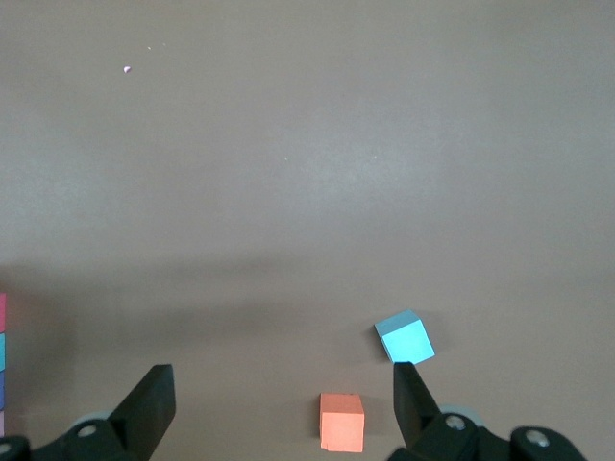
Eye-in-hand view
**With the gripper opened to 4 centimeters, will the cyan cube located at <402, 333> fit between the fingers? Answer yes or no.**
No

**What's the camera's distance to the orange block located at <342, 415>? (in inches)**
Around 21.4 inches.

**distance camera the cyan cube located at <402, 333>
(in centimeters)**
Roughly 53.5 centimeters from the viewpoint.

